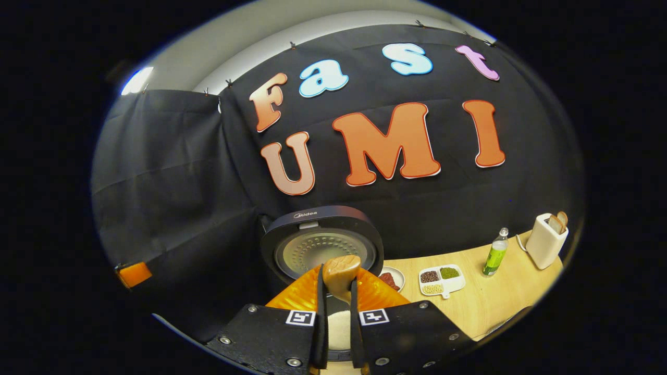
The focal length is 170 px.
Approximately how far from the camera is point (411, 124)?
51.1 centimetres

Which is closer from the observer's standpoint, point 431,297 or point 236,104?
point 431,297

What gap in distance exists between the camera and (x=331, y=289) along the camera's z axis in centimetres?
10.6

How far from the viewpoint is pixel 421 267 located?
20.76 inches

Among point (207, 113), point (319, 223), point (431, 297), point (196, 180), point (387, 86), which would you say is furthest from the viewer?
point (207, 113)

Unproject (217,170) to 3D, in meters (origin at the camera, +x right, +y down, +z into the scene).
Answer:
(-0.676, -0.137, 0.770)

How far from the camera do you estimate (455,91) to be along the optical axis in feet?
1.328

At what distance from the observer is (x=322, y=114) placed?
2.035ft

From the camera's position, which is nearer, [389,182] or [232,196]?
[389,182]

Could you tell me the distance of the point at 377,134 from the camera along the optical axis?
563 mm

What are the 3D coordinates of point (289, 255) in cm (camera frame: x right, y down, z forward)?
(-8.7, 13.7, 28.4)

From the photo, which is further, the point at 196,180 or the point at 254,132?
the point at 254,132

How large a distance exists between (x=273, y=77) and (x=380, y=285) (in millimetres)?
1013

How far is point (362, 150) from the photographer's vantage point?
0.600 metres

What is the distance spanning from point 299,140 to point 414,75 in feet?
1.925

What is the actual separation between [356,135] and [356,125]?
0.044m

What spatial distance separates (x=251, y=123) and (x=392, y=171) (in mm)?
791

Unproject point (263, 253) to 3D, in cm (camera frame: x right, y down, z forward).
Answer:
(-12.9, 12.6, 25.8)

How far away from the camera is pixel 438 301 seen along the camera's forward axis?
320 mm

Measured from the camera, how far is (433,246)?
0.604 m

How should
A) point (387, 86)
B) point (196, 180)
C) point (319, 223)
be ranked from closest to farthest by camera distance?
point (319, 223)
point (387, 86)
point (196, 180)

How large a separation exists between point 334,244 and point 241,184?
0.873m

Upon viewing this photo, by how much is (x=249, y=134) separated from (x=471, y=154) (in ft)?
3.631
